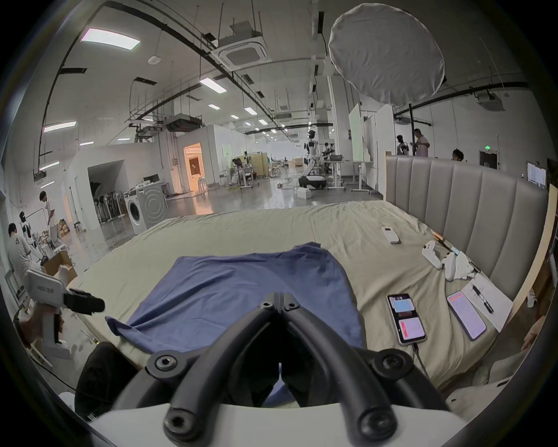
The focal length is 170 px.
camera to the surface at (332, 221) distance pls 86 centimeters.
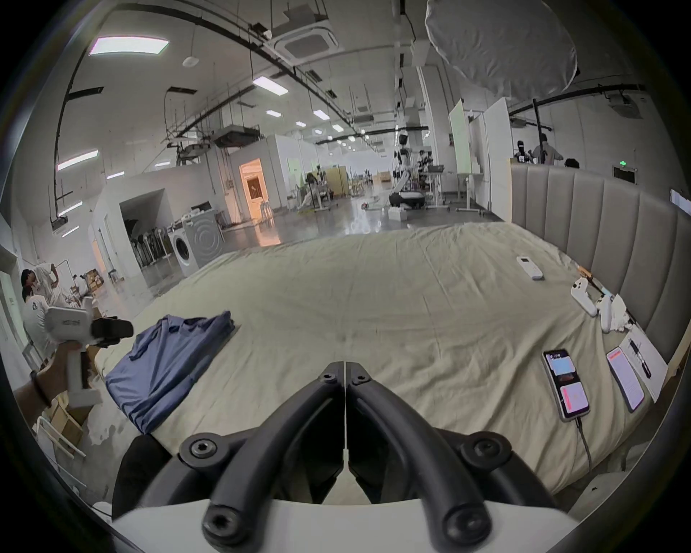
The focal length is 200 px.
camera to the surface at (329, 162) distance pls 691 centimeters.
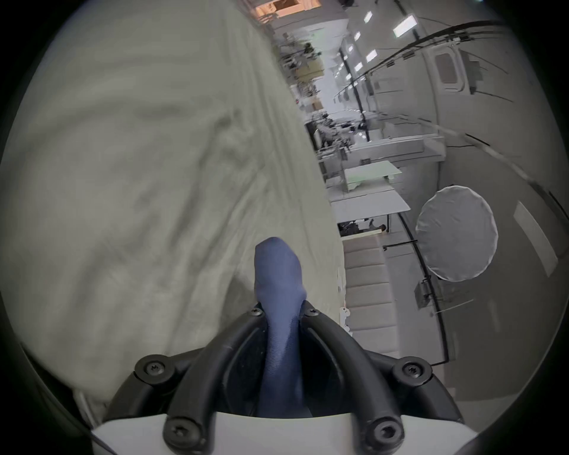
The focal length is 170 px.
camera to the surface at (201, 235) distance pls 12 centimeters.
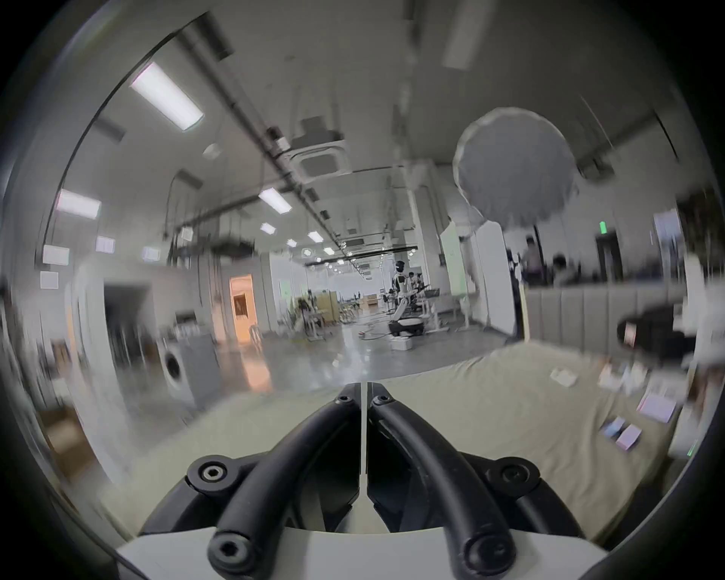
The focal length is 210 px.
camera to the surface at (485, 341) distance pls 308 centimeters.
